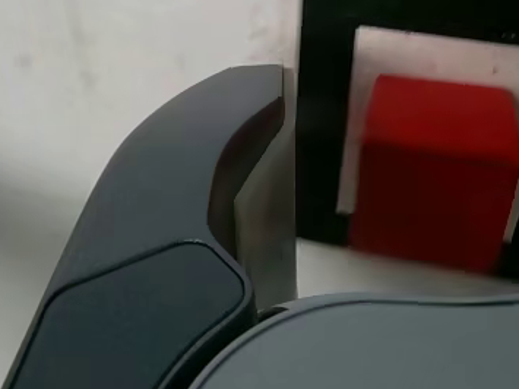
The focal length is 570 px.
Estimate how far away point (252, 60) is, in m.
0.186
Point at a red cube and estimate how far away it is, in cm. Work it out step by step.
Location: (442, 158)
Edge pixels: (360, 157), (517, 185)
Size in the image = sqrt((517 - 360)**2 + (185 - 157)**2) = 159 px
Real size ~ 3.8 cm
Distance from the camera = focal length * real size / size in the image = 570 * 3.8 / 159 = 13.6 cm
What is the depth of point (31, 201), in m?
0.247
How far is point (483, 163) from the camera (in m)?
0.138
